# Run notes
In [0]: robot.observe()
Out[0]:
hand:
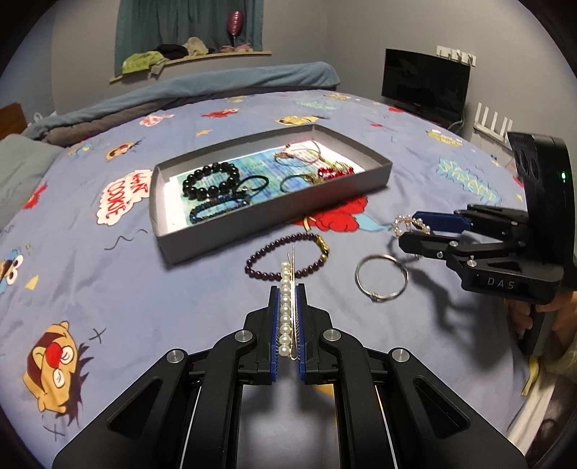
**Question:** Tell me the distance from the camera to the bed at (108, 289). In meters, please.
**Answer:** 0.161

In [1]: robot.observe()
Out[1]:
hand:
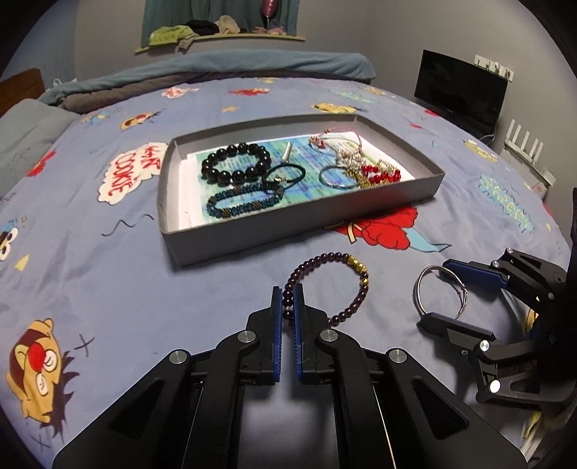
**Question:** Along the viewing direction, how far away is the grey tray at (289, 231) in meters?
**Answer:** 0.170

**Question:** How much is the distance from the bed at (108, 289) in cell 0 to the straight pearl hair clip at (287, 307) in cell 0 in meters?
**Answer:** 0.184

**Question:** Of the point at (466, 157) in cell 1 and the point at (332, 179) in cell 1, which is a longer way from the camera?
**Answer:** point at (466, 157) in cell 1

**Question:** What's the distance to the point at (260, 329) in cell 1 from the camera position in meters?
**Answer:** 0.086

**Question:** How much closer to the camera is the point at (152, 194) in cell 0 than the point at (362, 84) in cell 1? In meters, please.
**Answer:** 0.663

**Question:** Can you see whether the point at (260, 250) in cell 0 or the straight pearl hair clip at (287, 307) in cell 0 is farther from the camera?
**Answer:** point at (260, 250) in cell 0

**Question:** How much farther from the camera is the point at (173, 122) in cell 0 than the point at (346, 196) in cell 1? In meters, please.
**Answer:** 0.431

